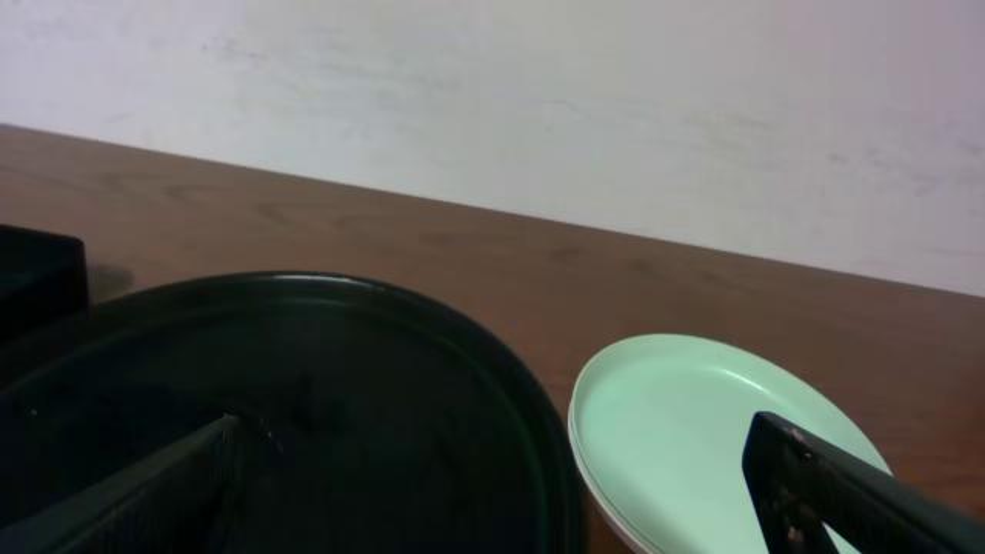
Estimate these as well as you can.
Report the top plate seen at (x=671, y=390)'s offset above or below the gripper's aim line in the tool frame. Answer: Down 142 mm.
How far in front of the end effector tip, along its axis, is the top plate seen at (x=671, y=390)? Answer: About 207 mm.
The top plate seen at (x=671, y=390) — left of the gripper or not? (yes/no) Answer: No.
